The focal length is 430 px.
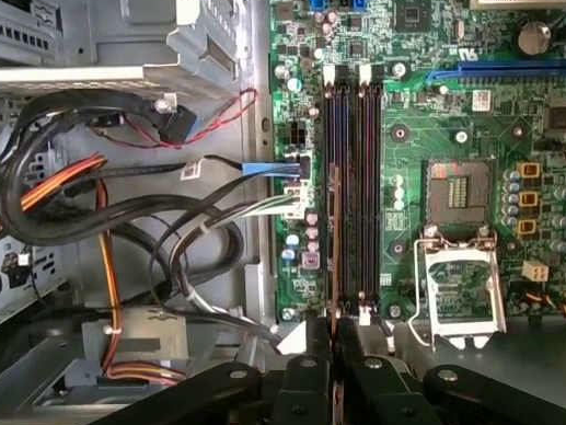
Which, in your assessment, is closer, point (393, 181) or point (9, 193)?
point (9, 193)

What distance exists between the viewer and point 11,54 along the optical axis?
224mm

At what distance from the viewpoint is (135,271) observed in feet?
0.97

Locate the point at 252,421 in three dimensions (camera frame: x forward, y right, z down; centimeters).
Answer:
(10.7, -0.7, 5.1)

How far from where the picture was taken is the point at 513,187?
0.869 ft

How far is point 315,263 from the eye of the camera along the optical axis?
0.28 metres

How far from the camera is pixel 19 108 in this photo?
25.3 cm

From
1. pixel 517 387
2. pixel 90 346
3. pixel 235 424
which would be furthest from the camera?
pixel 90 346

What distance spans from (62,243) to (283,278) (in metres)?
0.13

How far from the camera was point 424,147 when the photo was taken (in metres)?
0.27

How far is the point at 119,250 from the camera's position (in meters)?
0.29

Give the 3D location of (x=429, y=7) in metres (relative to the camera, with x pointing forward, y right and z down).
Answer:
(0.252, 0.088, -0.124)

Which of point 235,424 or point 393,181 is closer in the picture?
point 235,424

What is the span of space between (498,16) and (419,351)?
212 mm

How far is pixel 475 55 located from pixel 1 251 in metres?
0.30

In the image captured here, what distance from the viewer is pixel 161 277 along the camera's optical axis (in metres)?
0.29

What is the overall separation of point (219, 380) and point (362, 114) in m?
0.19
